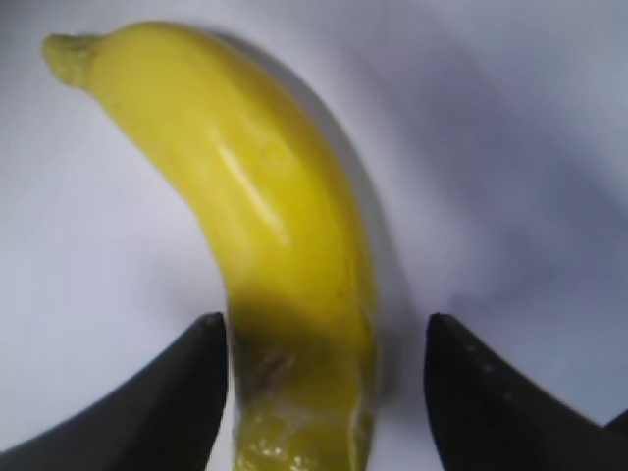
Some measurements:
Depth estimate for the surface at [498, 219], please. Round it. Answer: about 13 centimetres
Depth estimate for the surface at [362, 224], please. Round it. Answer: about 13 centimetres
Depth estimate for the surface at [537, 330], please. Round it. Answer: about 14 centimetres
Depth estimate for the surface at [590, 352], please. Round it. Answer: about 14 centimetres
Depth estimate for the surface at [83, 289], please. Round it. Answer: about 15 centimetres
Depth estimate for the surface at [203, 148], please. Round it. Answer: about 12 centimetres
